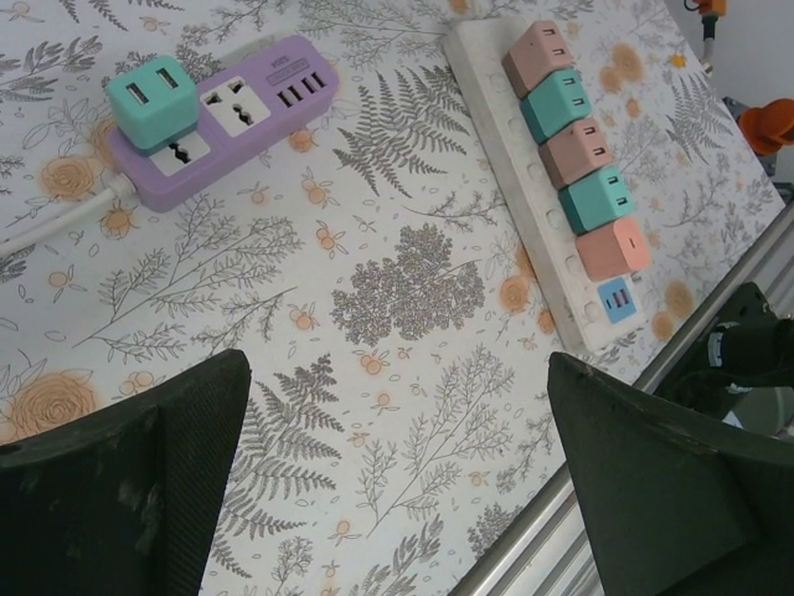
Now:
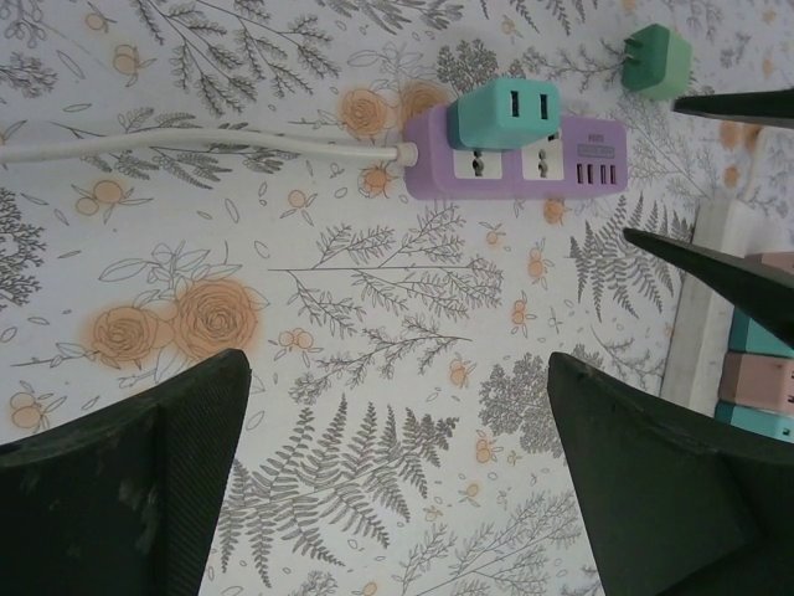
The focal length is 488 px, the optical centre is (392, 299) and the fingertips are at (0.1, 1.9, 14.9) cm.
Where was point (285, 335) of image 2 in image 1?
[125, 385]
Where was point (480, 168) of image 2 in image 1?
[185, 154]
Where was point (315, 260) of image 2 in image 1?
[109, 314]
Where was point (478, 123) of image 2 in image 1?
[131, 127]
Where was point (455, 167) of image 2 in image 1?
[161, 168]
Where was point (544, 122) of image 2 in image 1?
[177, 89]
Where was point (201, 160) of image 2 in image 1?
out of view
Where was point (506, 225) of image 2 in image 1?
[264, 179]
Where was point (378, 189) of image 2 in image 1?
[125, 226]
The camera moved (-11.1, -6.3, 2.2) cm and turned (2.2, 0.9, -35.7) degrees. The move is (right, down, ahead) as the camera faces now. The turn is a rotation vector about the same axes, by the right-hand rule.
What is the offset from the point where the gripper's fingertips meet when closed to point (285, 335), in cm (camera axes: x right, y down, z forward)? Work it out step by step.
In image 1: (125, 385)
Lens distortion: small
Without the rotation = (125, 385) rotated by (-2.2, -0.9, 35.7) degrees = (109, 227)
Disparity in x = 109 - 285 = -176 px
Pixels from centre = 109 - 392 = -283 px
Depth = (focal length × move right - pixels from centre × move ahead) / disparity = (488 × (-11.1) - (-283) × 2.2) / (-176) = (-5416.8 - (-622.6)) / (-176) = -4794.2 / (-176) = 27.2 cm
Right of the camera = (x - centre x) × depth / focal length = (285 - 392) × 27.2 / 488 = -6.0 cm
Down from the camera = (y - centre y) × depth / focal length = (335 - 299) × 27.2 / 488 = 2.0 cm
From the fingertips = (right, down, depth) - fingertips = (-6.0, 2.0, 27.2) - (0.1, 1.9, 14.9) = (-6.1, 0.1, 12.3) cm
Between the fingers? no
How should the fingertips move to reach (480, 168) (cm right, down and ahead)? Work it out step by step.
In image 1: (185, 154)
Lens distortion: small
Without the rotation = (185, 154) rotated by (-2.2, -0.9, 35.7) degrees = (297, 78)
Disparity in x = 297 - 480 = -183 px
Pixels from centre = 297 - 392 = -95 px
Depth = (focal length × move right - pixels from centre × move ahead) / disparity = (488 × (-11.1) - (-95) × 2.2) / (-183) = (-5416.8 - (-209)) / (-183) = -5207.8 / (-183) = 28.5 cm
Right of the camera = (x - centre x) × depth / focal length = (480 - 392) × 28.5 / 488 = 5.1 cm
Down from the camera = (y - centre y) × depth / focal length = (168 - 299) × 28.5 / 488 = -7.7 cm
From the fingertips = (right, down, depth) - fingertips = (5.1, -7.7, 28.5) - (0.1, 1.9, 14.9) = (5.0, -9.6, 13.6) cm
Between the fingers? no
